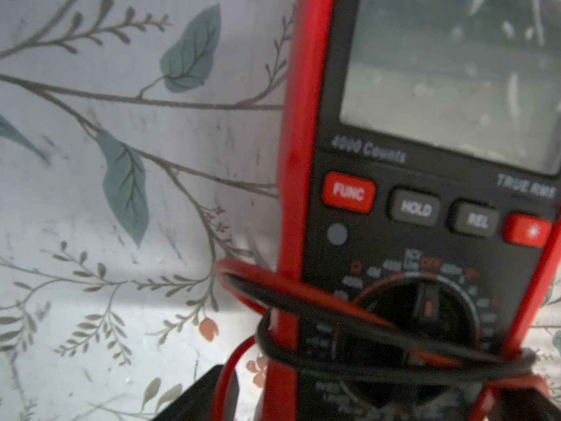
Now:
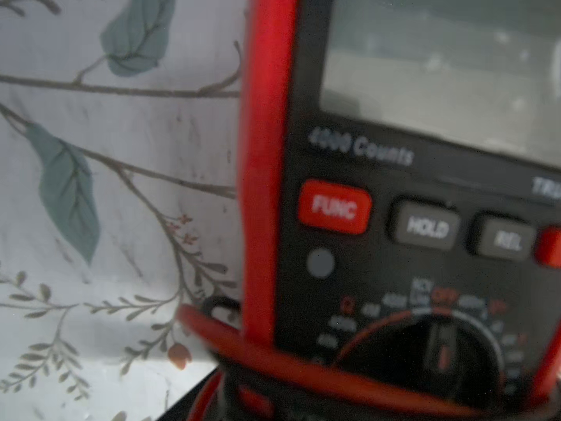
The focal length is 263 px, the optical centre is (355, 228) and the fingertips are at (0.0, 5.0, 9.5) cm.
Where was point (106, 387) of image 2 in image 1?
[146, 355]
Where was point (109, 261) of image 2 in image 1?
[155, 245]
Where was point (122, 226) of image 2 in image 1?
[167, 215]
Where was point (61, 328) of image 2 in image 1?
[112, 301]
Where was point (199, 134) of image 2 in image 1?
[233, 140]
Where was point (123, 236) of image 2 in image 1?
[168, 224]
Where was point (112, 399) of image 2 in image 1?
[150, 366]
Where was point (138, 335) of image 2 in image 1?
[174, 309]
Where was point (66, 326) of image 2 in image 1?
[116, 299]
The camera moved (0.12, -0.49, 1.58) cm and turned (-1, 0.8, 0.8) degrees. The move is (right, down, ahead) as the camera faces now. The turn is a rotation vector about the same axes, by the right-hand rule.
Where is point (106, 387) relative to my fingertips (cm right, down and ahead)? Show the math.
Match in image 1: (146, 355)
Lens distortion: small
With the camera's turn undone = (146, 355) rotated by (1, -0.8, -0.8) degrees = (144, 354)
Shift in x = 144 - 106 = 38 px
Pixels from centre = 144 - 355 = -211 px
Depth = (focal length · move right - pixels from centre · move ahead) / shift = (263 · 0.12 - (-211) · 1.58) / 38 = (31.56 - (-333.38)) / 38 = 364.94 / 38 = 9.6 cm
Right of the camera ≈ -9.1 cm
Down from the camera ≈ 5.5 cm
Offset = (right, down, depth) - fingertips = (-9.1, 5.5, 9.6) - (0.0, 5.0, 9.5) = (-9.1, 0.5, 0.1) cm
If I closed now, would that point be between the fingertips? no
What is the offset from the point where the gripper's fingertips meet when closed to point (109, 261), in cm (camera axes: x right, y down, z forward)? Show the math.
Match in image 1: (155, 245)
Lens distortion: small
With the camera's turn undone = (155, 245) rotated by (1, -0.8, -0.8) degrees = (150, 243)
Shift in x = 150 - 109 = 41 px
Pixels from centre = 150 - 355 = -205 px
Depth = (focal length · move right - pixels from centre · move ahead) / shift = (263 · 0.12 - (-205) · 1.58) / 41 = (31.56 - (-323.9)) / 41 = 355.46 / 41 = 8.7 cm
Right of the camera = (x - centre x) · depth / focal length = (109 - 355) · 8.7 / 263 = -8.1 cm
Down from the camera = (y - centre y) · depth / focal length = (261 - 228) · 8.7 / 263 = 1.1 cm
Offset = (right, down, depth) - fingertips = (-8.1, 1.1, 8.7) - (0.0, 5.0, 9.5) = (-8.1, -3.9, -0.8) cm
If I closed now, would that point be between the fingertips? no
